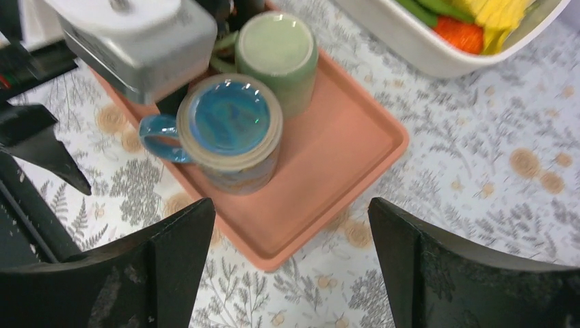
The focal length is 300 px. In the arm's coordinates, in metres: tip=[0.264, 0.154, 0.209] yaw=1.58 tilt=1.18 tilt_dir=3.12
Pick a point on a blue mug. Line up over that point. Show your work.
Blue mug: pixel (224, 129)
Spot straight below the gripper: (282, 234)
Error right in the picture ≈ -0.048 m
Error up in the picture ≈ 0.071 m
Picture right, in the arm's axes = (cos(yaw), sin(yaw)) = (cos(1.58), sin(1.58)) = (-0.009, 1.000)
Picture up, in the arm's axes = (-sin(yaw), cos(yaw)) = (-1.000, -0.009)
Move = error right × picture right + error up × picture up = -0.048 × (-0.009, 1.000) + 0.071 × (-1.000, -0.009) = (-0.071, -0.049) m
Target = tip + move = (0.264, 0.154) + (-0.071, -0.049) = (0.193, 0.105) m
Distance to move = √((-0.071)² + (-0.049)²) = 0.086 m
Already lined up (within 0.02 m)? 0.086 ≥ 0.02, so no
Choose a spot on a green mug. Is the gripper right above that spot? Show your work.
Green mug: pixel (272, 44)
Spot straight below the gripper: (282, 234)
Error right in the picture ≈ -0.013 m
Error up in the picture ≈ 0.171 m
Picture right, in the arm's axes = (cos(yaw), sin(yaw)) = (cos(1.58), sin(1.58)) = (-0.009, 1.000)
Picture up, in the arm's axes = (-sin(yaw), cos(yaw)) = (-1.000, -0.009)
Move = error right × picture right + error up × picture up = -0.013 × (-0.009, 1.000) + 0.171 × (-1.000, -0.009) = (-0.171, -0.015) m
Target = tip + move = (0.264, 0.154) + (-0.171, -0.015) = (0.093, 0.139) m
Distance to move = √((-0.171)² + (-0.015)²) = 0.172 m
Lined up (within 0.02 m)? 0.172 ≥ 0.02, so no
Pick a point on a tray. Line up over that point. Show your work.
Tray: pixel (345, 140)
Spot straight below the gripper: (282, 234)
Error right in the picture ≈ 0.075 m
Error up in the picture ≈ 0.111 m
Picture right, in the arm's axes = (cos(yaw), sin(yaw)) = (cos(1.58), sin(1.58)) = (-0.009, 1.000)
Picture up, in the arm's axes = (-sin(yaw), cos(yaw)) = (-1.000, -0.009)
Move = error right × picture right + error up × picture up = 0.075 × (-0.009, 1.000) + 0.111 × (-1.000, -0.009) = (-0.112, 0.074) m
Target = tip + move = (0.264, 0.154) + (-0.112, 0.074) = (0.152, 0.228) m
Distance to move = √((-0.112)² + 0.074²) = 0.134 m
Already lined up (within 0.02 m)? 0.134 ≥ 0.02, so no
